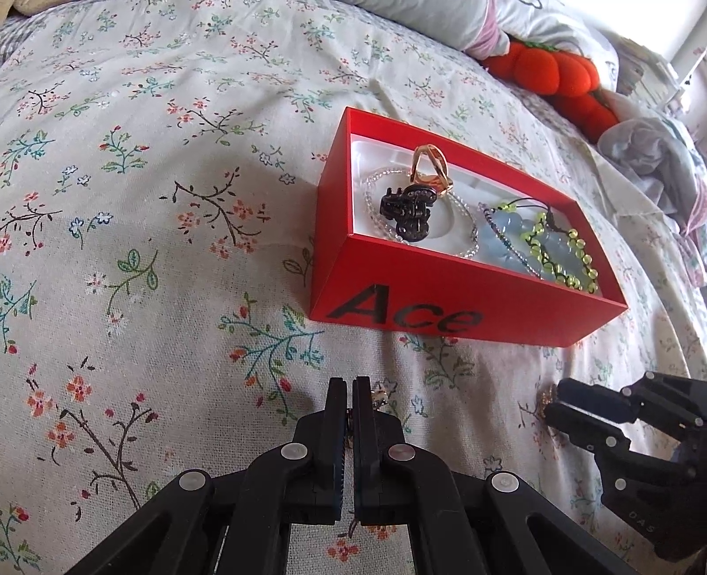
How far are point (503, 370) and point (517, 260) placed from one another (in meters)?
0.060

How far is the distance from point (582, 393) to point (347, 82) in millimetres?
370

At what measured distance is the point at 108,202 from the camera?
4.82 inches

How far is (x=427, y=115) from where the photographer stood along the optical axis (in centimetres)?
30.2

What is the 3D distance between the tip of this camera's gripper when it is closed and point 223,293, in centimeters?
6.7

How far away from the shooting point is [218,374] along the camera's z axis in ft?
0.377

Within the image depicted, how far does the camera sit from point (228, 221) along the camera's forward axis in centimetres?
14.6

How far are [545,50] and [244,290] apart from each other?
0.928 meters

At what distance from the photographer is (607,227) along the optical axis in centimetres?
35.3

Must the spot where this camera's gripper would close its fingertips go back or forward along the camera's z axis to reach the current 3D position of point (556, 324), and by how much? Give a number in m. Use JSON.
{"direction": "forward", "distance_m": 0.026}

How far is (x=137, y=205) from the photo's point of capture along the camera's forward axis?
0.129 m

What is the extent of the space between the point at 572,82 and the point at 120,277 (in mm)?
934

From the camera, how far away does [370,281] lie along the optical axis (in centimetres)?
11.8

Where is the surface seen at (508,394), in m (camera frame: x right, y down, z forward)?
(0.080, 0.050, 0.151)

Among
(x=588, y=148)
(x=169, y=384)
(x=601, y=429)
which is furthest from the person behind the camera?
(x=588, y=148)

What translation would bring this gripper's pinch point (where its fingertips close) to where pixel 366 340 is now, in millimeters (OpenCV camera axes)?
(6, -15, 18)

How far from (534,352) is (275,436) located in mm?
157

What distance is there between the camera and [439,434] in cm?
13.6

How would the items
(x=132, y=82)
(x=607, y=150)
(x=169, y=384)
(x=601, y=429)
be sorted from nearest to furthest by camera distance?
(x=169, y=384) → (x=601, y=429) → (x=132, y=82) → (x=607, y=150)

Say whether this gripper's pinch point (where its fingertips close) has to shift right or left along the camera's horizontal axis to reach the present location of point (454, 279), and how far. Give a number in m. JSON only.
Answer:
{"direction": "right", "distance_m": 0.037}

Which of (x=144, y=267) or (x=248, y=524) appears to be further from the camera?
(x=144, y=267)

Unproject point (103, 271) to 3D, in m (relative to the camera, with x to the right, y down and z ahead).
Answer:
(-0.108, -0.012, 0.109)

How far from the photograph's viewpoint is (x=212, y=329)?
0.399 feet

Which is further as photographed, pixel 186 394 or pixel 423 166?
pixel 423 166

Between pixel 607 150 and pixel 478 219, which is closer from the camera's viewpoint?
pixel 478 219

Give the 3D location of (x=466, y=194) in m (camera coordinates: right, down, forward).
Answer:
(0.064, -0.059, 0.171)

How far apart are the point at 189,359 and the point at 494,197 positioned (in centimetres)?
18.3
